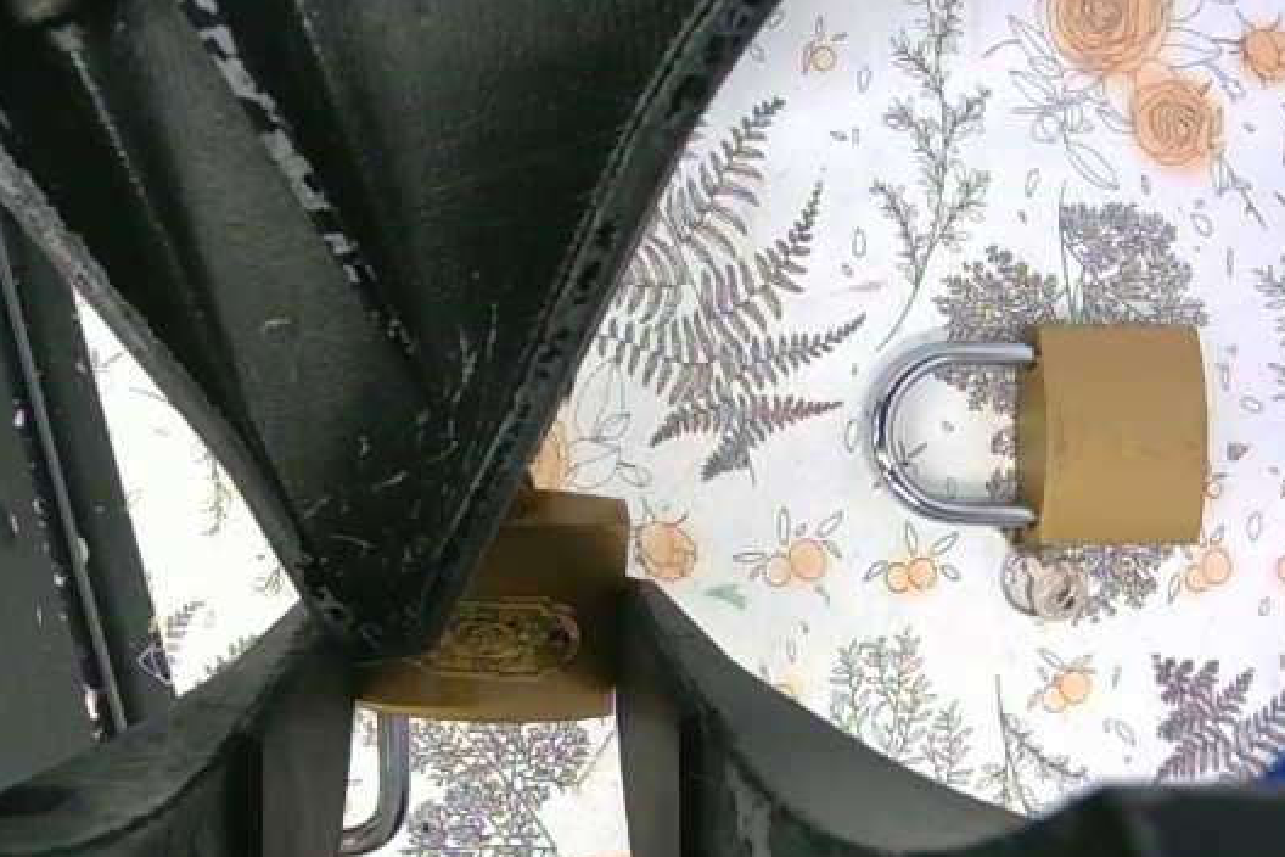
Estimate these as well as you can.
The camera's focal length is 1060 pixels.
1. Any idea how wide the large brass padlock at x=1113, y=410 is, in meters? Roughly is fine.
Close to 0.06 meters.
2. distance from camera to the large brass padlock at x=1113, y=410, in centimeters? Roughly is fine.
31 centimeters.
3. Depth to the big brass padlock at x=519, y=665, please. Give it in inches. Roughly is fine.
6 inches, roughly.
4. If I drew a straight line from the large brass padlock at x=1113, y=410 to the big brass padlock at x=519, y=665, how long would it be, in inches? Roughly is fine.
roughly 10 inches
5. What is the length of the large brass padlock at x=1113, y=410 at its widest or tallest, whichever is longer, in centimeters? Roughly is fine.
10 centimeters.
